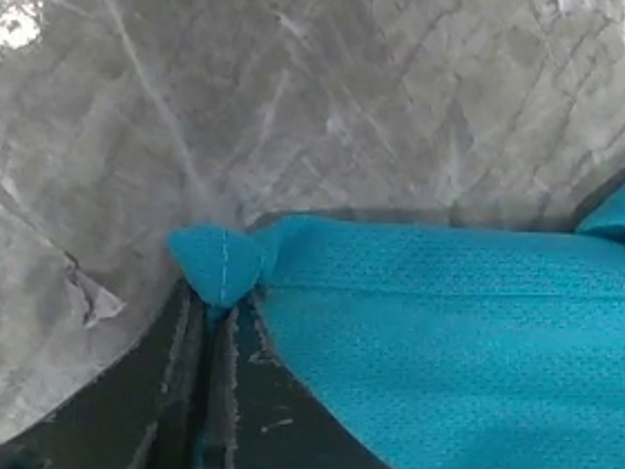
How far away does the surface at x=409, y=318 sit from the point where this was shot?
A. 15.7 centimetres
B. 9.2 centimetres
A.
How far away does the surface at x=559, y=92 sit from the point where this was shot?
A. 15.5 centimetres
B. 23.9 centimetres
A.
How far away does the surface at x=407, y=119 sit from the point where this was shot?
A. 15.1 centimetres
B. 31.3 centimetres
A.
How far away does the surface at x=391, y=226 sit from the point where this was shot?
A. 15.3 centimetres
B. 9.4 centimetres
A.
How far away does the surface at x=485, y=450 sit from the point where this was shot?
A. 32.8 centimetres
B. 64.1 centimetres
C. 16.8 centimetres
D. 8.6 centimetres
C.
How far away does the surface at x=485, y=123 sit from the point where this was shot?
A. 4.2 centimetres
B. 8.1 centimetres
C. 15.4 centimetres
C.
